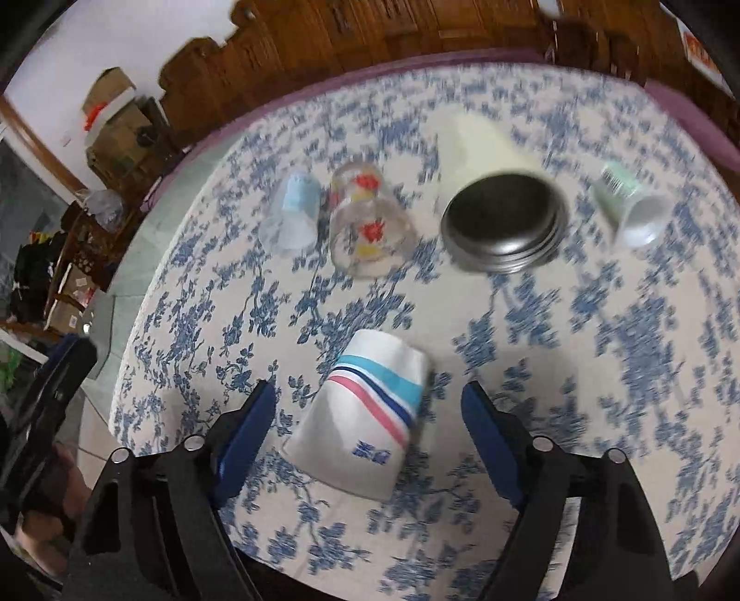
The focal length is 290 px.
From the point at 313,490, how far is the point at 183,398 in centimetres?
19.2

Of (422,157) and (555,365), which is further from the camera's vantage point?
(422,157)

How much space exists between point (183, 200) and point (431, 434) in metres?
0.702

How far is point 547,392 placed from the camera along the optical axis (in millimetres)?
155

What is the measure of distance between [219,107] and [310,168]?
4.752 feet

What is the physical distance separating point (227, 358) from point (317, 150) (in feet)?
1.069

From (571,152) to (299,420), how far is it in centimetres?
39.5

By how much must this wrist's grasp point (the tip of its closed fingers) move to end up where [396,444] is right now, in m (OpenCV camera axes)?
(0.014, 0.033, 0.008)

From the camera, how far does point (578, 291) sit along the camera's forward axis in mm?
172

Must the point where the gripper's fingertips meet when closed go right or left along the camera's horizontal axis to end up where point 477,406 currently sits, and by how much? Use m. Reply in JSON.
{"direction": "right", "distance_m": 0.040}

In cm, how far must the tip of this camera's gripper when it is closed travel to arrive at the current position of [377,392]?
1.5

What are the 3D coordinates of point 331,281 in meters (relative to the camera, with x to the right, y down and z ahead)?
(-0.033, -0.027, 0.254)

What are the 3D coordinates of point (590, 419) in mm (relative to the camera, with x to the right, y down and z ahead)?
(146, 70, 135)

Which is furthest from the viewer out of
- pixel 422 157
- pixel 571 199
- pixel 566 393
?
pixel 422 157

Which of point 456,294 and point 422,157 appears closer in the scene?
point 456,294

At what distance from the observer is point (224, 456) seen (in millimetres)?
69

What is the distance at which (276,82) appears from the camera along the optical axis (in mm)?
1001

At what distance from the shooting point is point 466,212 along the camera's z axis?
0.626 feet

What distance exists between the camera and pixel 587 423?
0.134 m

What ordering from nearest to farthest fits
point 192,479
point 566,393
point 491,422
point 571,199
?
point 192,479 → point 491,422 → point 566,393 → point 571,199

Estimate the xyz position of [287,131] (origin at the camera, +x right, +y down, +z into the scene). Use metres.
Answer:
(-0.162, -0.360, 0.473)

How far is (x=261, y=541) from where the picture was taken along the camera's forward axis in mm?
166

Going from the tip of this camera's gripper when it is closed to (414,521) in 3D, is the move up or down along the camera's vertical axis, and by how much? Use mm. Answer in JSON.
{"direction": "down", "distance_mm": 100}

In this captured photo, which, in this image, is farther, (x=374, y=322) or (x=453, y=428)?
(x=374, y=322)

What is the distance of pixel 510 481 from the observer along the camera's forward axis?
0.211 feet

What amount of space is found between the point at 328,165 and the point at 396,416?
334 mm

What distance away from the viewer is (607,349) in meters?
0.147
